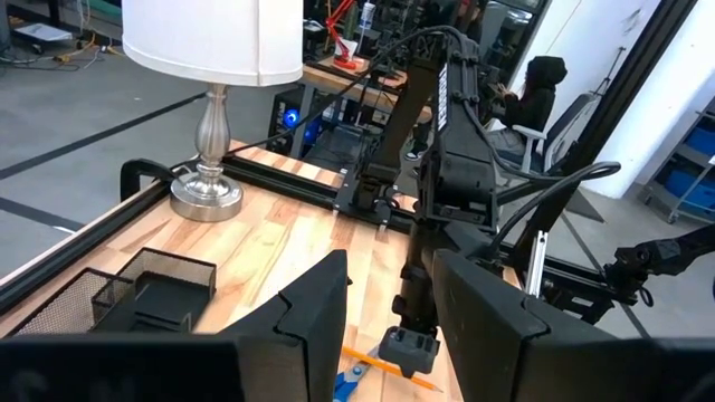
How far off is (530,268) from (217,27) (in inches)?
28.37

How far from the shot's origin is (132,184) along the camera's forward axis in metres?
0.68

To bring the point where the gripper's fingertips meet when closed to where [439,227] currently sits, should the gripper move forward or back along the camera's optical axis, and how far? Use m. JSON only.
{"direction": "forward", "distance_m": 0.258}

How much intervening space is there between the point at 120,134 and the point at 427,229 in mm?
2877

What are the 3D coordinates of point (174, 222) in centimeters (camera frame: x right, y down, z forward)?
(-32.1, 3.1, 62.5)

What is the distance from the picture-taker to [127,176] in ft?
2.20

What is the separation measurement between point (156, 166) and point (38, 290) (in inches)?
11.58

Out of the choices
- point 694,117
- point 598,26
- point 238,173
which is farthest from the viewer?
point 694,117

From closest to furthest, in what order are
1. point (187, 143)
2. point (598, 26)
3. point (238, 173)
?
point (238, 173)
point (187, 143)
point (598, 26)

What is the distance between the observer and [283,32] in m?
0.49

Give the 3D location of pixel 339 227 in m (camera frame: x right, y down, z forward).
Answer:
(-0.044, 0.046, 0.761)

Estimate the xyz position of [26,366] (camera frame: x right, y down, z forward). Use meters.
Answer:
(-0.033, 0.016, 0.035)

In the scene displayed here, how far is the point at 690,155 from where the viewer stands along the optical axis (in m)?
4.72

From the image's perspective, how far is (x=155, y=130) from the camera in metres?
2.80

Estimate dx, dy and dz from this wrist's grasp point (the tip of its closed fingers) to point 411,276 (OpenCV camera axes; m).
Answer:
(0.049, 0.062, 0.301)

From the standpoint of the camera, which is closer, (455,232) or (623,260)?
(455,232)

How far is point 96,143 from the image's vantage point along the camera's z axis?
2386mm

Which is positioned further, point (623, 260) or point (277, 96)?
point (277, 96)

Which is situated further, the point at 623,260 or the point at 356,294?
the point at 623,260

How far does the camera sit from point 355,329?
0.54m

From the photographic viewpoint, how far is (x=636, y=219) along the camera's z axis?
4.46 meters

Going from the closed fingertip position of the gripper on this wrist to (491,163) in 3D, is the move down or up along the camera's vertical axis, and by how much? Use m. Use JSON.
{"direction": "up", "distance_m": 0.064}

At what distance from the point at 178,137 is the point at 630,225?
16.003 ft

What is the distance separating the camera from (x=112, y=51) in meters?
4.00

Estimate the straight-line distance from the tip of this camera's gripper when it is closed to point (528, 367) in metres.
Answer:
0.06

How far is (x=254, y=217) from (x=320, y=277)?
65.1 cm

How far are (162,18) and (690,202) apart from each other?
19.930 feet
